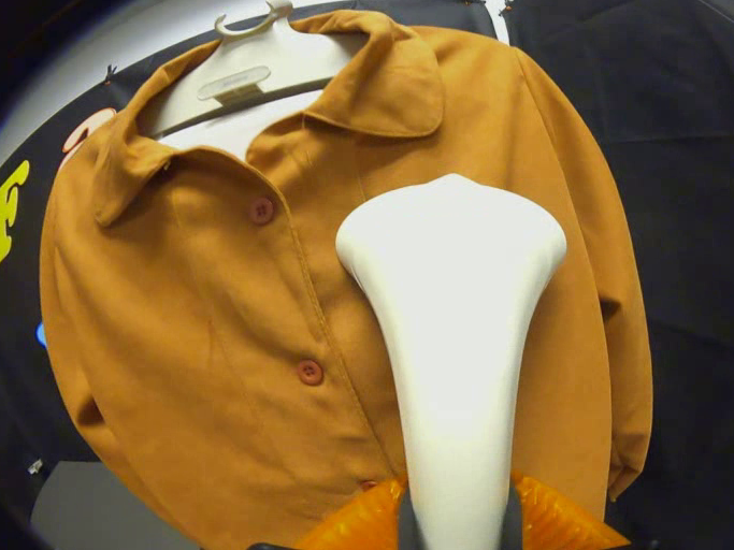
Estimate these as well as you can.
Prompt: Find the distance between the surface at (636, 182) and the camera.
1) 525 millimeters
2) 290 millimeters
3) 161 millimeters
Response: 1

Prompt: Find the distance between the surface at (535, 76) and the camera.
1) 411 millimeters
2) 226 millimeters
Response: 2

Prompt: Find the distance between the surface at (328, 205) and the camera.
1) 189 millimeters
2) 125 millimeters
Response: 1

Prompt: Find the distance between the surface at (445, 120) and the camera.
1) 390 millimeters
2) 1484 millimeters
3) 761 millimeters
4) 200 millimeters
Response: 4

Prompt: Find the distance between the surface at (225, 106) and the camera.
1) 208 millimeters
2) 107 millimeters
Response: 1

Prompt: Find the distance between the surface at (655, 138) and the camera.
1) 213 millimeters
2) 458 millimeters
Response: 2

